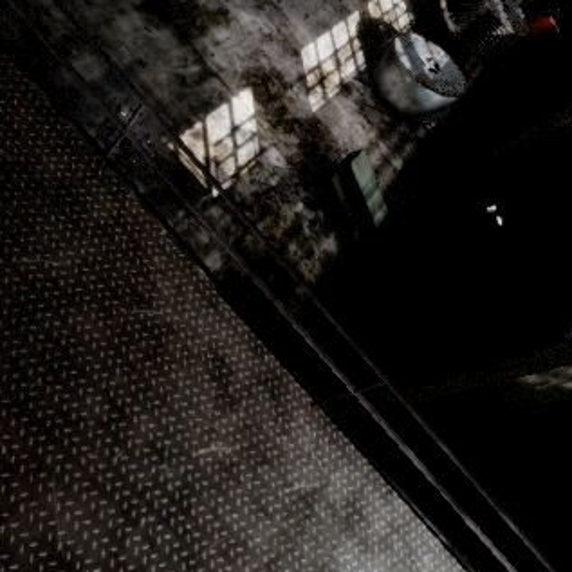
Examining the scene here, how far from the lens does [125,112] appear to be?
30.4 ft

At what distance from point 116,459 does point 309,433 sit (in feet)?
4.59

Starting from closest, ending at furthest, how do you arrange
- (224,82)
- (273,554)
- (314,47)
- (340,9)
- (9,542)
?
(9,542) < (273,554) < (224,82) < (314,47) < (340,9)

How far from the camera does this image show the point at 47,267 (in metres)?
3.11

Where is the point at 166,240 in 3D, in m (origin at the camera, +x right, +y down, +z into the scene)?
(-0.81, -0.30, 3.73)

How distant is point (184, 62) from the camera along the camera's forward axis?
1075 centimetres

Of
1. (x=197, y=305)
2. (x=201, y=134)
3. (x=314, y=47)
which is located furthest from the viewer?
(x=314, y=47)

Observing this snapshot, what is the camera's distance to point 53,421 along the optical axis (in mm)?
2809

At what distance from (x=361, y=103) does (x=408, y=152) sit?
5.36 ft

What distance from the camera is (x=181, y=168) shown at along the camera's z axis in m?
9.67

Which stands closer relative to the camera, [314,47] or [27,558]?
[27,558]

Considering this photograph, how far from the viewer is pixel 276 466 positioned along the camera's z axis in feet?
11.9

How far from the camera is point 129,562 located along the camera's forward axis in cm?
280

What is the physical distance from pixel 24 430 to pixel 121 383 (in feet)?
1.99

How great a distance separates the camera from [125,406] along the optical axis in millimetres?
3102

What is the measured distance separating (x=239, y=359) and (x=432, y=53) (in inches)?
524

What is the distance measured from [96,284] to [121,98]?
709 centimetres

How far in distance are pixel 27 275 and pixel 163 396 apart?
3.40 ft

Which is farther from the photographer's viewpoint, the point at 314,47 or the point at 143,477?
the point at 314,47

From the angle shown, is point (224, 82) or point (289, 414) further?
point (224, 82)

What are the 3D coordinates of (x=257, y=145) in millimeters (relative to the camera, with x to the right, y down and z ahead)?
(-641, -2684, 11151)

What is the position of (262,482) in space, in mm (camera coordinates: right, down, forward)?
(-167, 1194, 3502)

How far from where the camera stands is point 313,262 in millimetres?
10870
